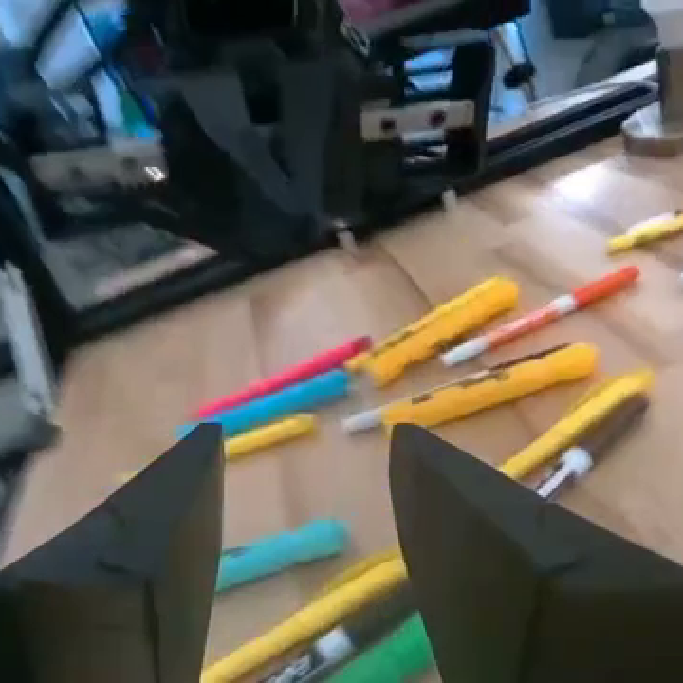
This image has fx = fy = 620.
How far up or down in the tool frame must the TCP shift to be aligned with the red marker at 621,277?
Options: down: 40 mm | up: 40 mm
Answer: down: 40 mm
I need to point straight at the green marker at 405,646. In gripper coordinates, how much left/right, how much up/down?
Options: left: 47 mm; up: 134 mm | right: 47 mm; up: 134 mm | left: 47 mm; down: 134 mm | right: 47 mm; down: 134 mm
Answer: right: 47 mm; down: 134 mm
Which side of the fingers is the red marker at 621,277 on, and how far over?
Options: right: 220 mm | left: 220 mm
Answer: right: 220 mm
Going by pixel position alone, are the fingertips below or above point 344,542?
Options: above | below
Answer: above
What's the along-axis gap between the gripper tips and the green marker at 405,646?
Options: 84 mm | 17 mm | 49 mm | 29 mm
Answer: 84 mm
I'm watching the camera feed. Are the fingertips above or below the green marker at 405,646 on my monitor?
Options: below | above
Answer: above
